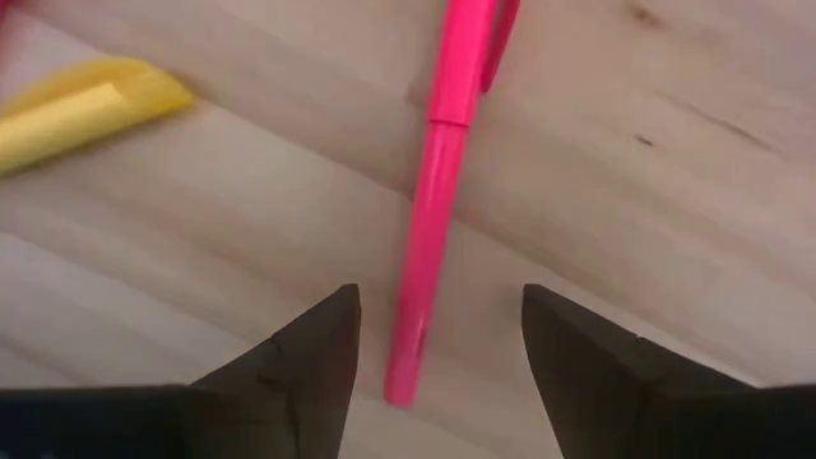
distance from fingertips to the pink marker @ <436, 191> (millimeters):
30
